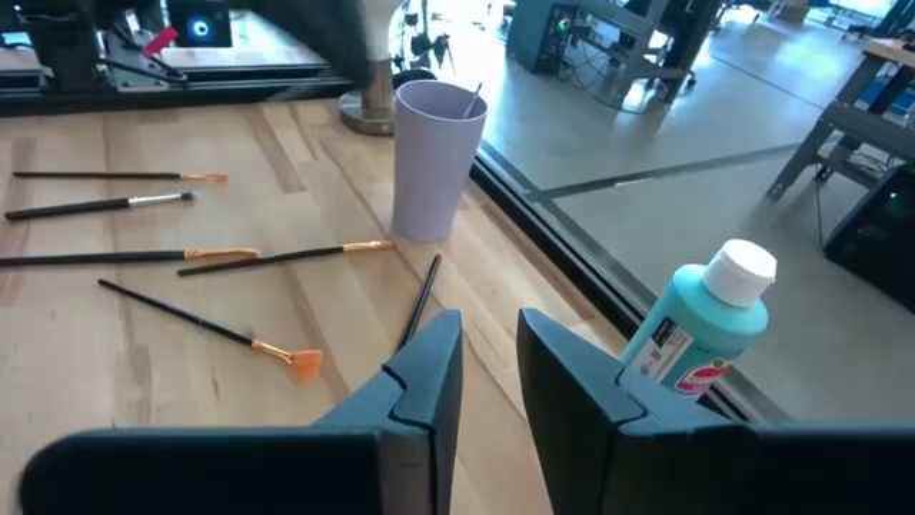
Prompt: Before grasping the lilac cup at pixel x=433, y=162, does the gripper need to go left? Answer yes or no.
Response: Yes.

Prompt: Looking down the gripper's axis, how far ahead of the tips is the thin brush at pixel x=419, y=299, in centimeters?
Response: 24.8

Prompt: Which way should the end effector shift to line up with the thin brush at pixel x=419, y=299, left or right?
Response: left

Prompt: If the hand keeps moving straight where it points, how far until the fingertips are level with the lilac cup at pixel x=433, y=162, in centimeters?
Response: 28.7

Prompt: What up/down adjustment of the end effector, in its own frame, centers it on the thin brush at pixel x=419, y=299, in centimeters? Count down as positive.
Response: 11.5

